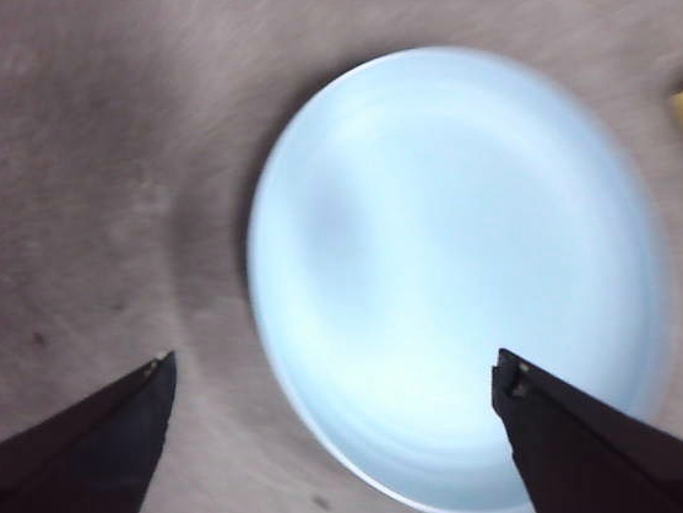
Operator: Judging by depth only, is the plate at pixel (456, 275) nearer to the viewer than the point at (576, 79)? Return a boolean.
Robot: true
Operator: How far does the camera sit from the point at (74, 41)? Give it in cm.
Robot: 23.8
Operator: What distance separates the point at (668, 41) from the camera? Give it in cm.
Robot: 36.0
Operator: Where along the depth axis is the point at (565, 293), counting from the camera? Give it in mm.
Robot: 290
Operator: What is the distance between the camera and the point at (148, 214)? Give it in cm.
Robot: 23.5
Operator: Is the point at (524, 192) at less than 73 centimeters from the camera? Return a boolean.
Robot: true
